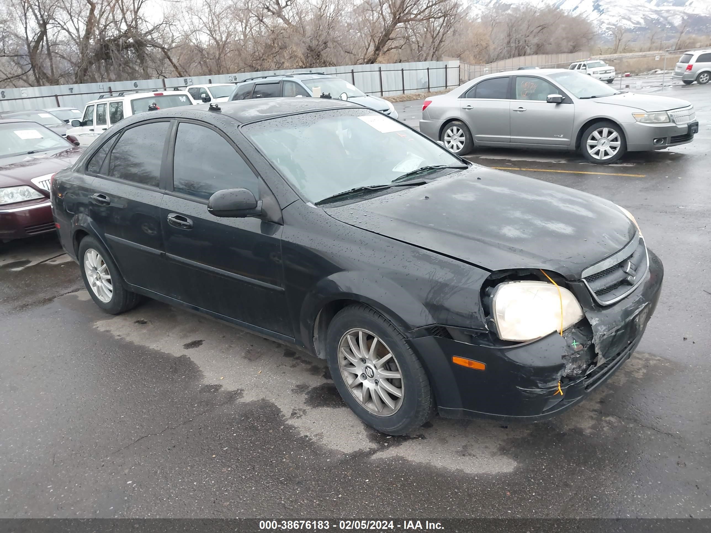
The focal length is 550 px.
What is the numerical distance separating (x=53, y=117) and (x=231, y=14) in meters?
29.3

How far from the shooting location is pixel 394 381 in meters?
2.99

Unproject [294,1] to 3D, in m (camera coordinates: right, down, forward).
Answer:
(-4.49, -19.37, 40.25)

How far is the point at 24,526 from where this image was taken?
266cm

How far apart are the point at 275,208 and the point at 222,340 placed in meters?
1.57

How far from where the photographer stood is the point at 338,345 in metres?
3.14

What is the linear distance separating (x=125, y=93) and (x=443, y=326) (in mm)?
25792

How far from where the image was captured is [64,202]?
16.5 ft

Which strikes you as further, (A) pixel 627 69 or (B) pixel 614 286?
(A) pixel 627 69

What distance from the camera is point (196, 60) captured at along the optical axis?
128 ft

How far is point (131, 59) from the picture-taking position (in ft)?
113

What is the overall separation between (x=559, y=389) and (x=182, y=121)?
3125 mm

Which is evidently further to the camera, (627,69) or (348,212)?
(627,69)

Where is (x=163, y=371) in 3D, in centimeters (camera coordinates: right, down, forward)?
(-140, 77, 403)

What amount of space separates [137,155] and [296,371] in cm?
216

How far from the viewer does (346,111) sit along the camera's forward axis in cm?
425

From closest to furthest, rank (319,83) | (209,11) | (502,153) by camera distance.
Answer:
(502,153), (319,83), (209,11)

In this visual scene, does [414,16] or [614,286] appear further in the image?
[414,16]

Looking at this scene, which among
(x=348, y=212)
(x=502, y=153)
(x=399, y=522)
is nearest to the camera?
(x=399, y=522)

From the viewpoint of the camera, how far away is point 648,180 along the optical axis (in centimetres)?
812

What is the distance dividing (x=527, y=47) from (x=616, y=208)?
84550 millimetres

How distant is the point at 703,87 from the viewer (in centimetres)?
2470

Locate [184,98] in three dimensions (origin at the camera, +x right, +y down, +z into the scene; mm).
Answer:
(-3806, -3739, 12281)
